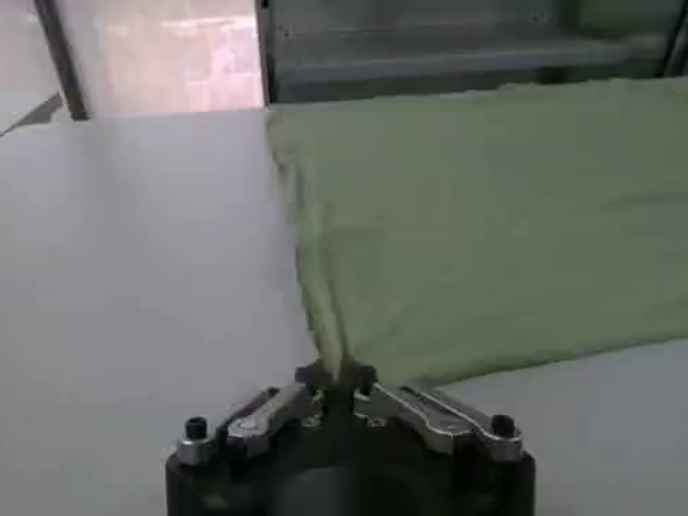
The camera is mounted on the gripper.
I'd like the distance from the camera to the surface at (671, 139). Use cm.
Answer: Approx. 48.8 cm
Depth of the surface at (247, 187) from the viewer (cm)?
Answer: Approx. 41.1 cm
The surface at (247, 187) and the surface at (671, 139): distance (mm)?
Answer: Approx. 424 mm
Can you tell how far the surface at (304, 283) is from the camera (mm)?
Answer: Approx. 286 mm
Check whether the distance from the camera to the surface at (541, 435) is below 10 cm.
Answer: No
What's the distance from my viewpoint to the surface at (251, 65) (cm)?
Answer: Approx. 157.4 cm
